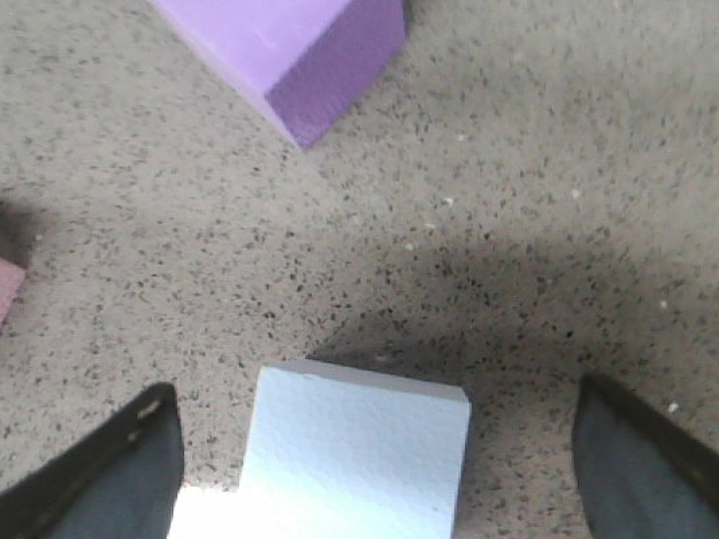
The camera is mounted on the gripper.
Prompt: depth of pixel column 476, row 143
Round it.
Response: 0.25 metres

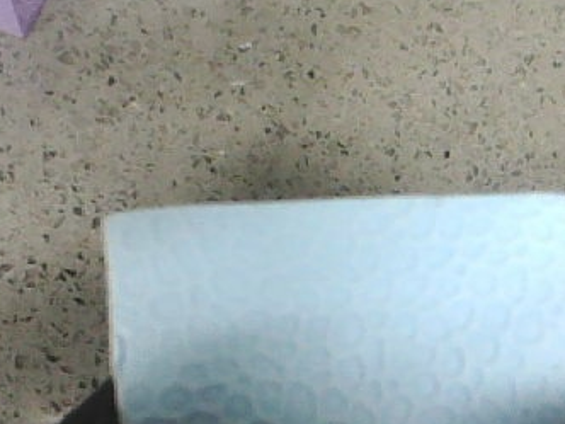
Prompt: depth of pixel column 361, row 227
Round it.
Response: 0.10 metres

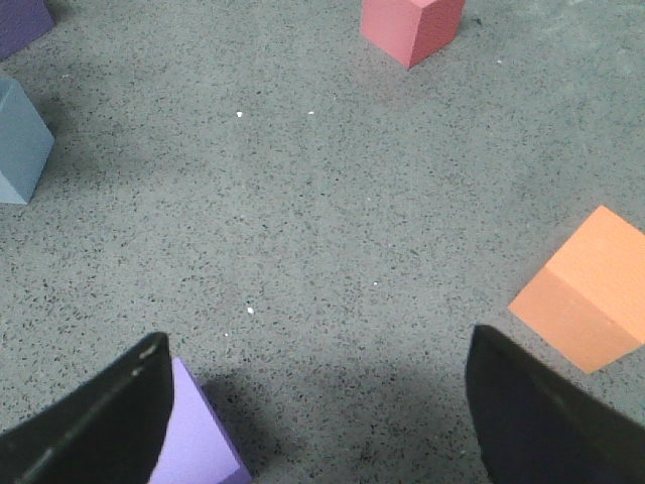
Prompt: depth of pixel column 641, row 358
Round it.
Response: 0.31 metres

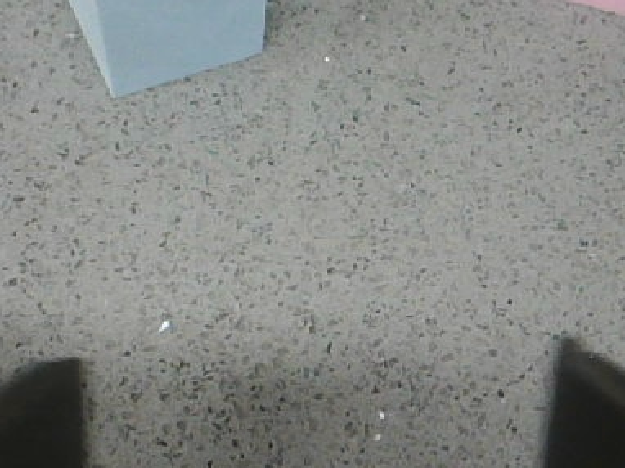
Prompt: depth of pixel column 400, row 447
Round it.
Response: 0.25 metres

